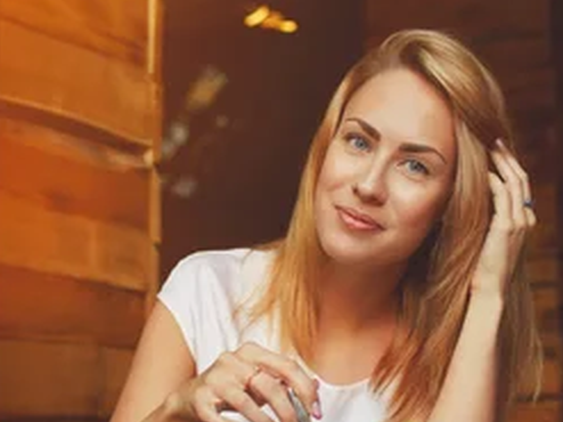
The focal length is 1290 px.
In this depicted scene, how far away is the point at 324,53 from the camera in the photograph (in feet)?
19.2

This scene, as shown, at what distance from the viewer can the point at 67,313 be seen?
2.28 metres

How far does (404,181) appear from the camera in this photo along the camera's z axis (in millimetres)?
1963

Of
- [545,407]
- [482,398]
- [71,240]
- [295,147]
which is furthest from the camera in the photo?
[295,147]

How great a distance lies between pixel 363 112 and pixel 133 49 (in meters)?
0.68

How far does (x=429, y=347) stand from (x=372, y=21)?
265 centimetres

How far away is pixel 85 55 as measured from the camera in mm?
2377

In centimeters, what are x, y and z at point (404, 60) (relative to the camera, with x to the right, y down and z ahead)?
(19, -23, 204)

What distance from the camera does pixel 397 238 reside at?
197 cm

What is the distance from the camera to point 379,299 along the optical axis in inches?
83.0

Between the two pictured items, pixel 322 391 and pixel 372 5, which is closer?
pixel 322 391

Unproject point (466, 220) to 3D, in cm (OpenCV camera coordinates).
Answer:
(29, 2, 203)

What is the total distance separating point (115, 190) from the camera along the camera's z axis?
2447 mm

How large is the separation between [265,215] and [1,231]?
4.46 meters

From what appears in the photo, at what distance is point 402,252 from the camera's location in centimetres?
200

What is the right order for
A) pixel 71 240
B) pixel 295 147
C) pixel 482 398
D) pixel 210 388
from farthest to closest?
pixel 295 147 → pixel 71 240 → pixel 482 398 → pixel 210 388

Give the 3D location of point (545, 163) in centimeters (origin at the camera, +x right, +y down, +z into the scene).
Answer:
(83, -15, 413)

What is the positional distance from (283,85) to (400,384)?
4292 mm

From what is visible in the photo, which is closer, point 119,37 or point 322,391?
point 322,391

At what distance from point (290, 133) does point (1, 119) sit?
4189 millimetres

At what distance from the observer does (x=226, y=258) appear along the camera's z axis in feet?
7.00

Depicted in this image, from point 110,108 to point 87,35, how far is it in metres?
0.14

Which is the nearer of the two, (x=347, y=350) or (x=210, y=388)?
(x=210, y=388)
